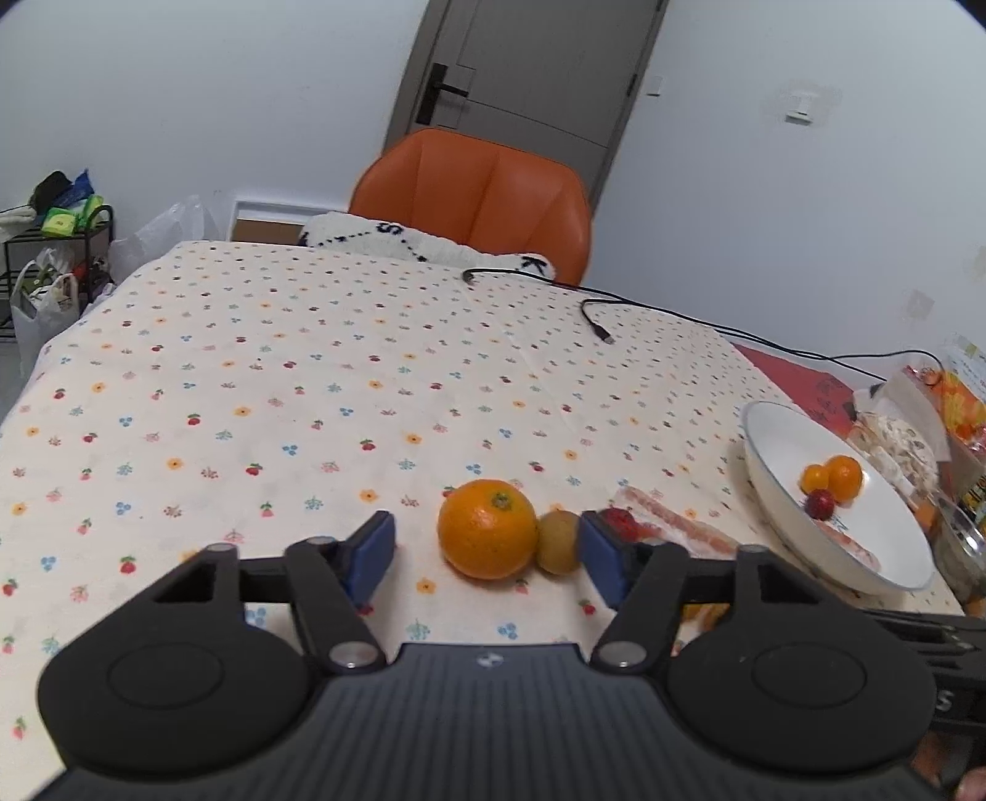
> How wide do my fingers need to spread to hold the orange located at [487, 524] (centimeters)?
3.6
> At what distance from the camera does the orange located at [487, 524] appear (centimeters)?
15.8
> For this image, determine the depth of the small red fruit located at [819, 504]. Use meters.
0.254
